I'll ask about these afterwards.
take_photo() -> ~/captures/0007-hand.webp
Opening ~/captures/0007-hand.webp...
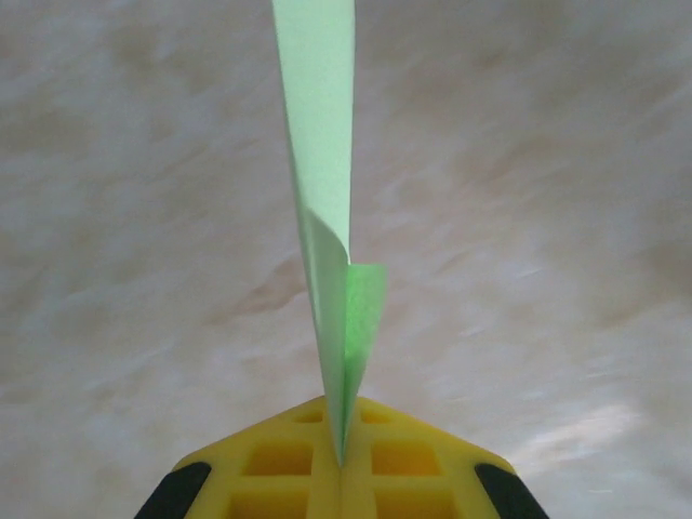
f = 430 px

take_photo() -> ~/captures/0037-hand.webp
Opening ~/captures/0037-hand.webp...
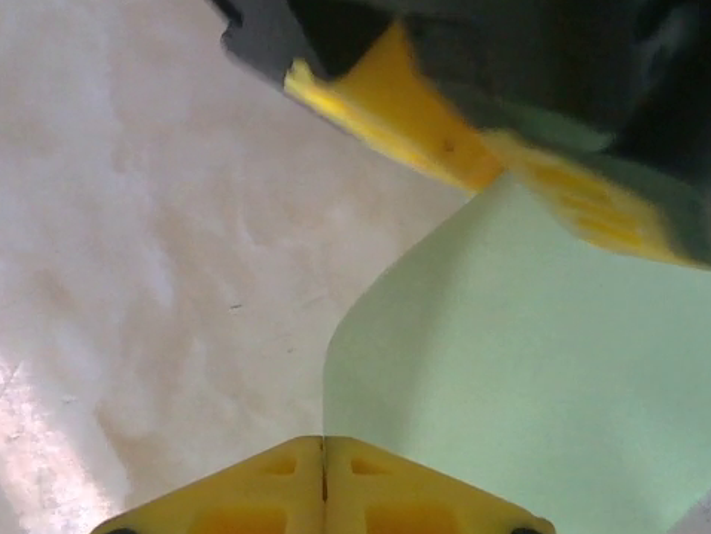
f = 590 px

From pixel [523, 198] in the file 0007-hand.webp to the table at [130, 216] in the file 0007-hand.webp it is 28 centimetres.
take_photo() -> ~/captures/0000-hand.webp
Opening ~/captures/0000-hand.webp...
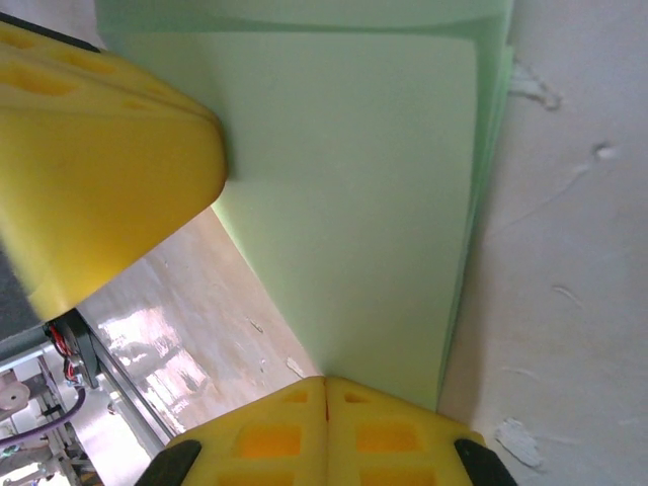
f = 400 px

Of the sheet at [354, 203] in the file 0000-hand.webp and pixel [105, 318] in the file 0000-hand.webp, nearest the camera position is the sheet at [354, 203] in the file 0000-hand.webp.
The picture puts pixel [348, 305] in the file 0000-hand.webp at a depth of 8 centimetres.
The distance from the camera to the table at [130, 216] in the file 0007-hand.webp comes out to 31 centimetres.
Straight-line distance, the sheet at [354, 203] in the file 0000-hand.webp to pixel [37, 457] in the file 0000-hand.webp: 145 centimetres.
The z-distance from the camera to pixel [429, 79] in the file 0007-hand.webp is 30 centimetres.
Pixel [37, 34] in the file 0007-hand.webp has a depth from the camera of 33 centimetres.
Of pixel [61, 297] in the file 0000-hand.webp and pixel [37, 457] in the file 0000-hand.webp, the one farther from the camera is pixel [37, 457] in the file 0000-hand.webp.
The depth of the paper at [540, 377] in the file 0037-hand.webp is 14 centimetres.
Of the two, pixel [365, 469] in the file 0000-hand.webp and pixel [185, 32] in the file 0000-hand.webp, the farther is pixel [185, 32] in the file 0000-hand.webp.
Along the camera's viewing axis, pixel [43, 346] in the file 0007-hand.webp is 30 centimetres out.
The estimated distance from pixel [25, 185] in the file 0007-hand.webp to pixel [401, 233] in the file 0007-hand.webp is 28 centimetres.
